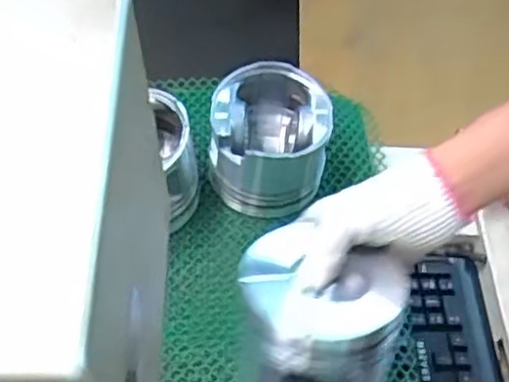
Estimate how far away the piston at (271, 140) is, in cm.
65.7
